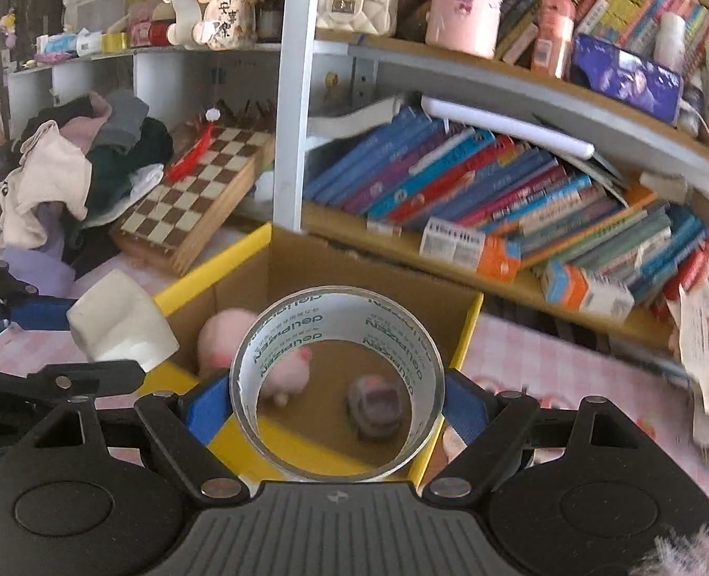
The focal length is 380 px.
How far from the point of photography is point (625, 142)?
51.7 cm

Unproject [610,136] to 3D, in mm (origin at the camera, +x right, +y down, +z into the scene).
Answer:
(440, -254, 524)

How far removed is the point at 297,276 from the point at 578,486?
0.395 m

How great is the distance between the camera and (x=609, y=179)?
47.0cm

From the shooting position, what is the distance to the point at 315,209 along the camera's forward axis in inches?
25.02

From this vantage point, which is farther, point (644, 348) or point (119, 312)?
point (644, 348)

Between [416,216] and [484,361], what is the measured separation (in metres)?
0.243

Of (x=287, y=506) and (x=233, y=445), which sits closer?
(x=287, y=506)

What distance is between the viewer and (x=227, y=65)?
792mm

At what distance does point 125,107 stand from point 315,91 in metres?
0.348

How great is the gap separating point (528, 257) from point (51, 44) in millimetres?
1256

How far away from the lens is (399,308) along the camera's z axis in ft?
0.488

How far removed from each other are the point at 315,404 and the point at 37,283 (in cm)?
38.1

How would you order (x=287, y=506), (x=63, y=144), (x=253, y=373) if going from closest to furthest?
(x=287, y=506) → (x=253, y=373) → (x=63, y=144)

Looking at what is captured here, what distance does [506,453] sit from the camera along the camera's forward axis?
68 mm

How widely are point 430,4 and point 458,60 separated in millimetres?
109

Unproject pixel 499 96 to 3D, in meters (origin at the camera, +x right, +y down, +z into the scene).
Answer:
(0.256, -0.330, 0.591)

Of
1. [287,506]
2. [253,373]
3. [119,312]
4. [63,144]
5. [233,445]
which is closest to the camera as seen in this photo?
[287,506]

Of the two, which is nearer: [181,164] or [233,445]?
[233,445]

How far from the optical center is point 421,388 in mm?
144

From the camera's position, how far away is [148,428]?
0.070 meters

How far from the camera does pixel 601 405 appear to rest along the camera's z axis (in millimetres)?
80

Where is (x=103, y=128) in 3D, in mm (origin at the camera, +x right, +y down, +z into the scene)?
(-414, -265, 511)
